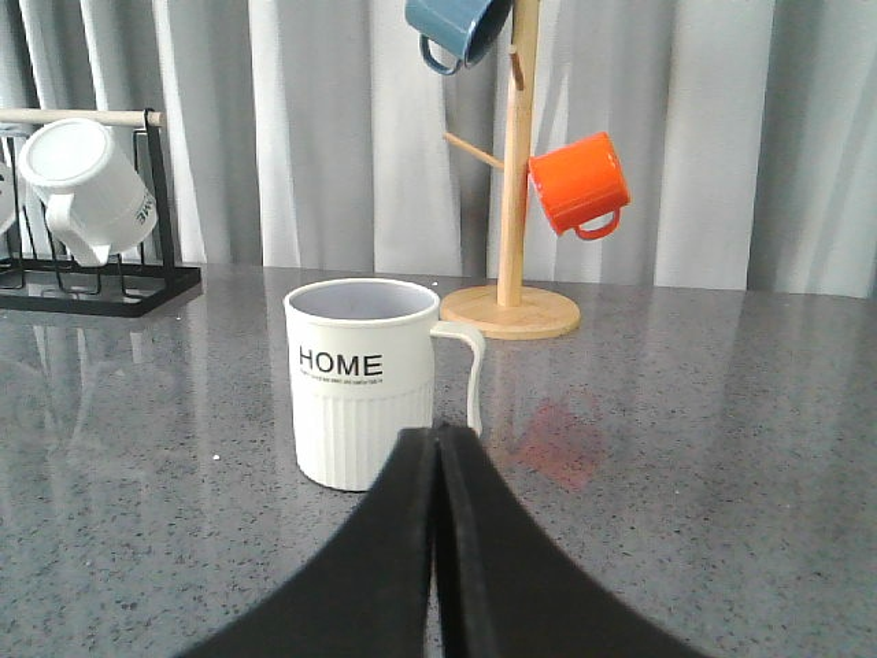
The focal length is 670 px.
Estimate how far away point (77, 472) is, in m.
0.38
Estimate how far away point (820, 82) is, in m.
0.66
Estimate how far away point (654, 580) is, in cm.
29.8
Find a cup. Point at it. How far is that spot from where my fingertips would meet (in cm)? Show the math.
Where the fingertips would meet: pixel (451, 498), depth ~ 11.7 cm
Cup: pixel (96, 198), depth ~ 57.7 cm
Forward = object depth - fingertip depth = 57.7 - 11.7 = 46.0 cm
Right of the fingertips ~ -28.9 cm
Down from the fingertips ~ -12.9 cm
Straight-line distance = sqrt(forward**2 + right**2 + down**2) = sqrt(46.0**2 + (-28.9)**2 + (-12.9)**2) = 55.8 cm
